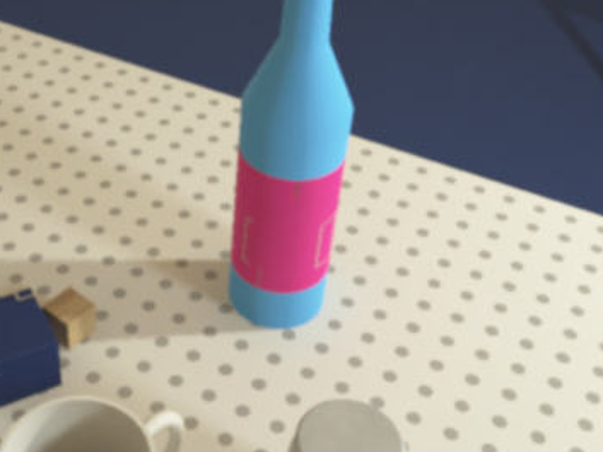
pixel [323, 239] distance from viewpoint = 729 millimetres
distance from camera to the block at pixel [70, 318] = 724 millimetres
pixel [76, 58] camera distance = 1024 millimetres
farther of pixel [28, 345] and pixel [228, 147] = pixel [228, 147]
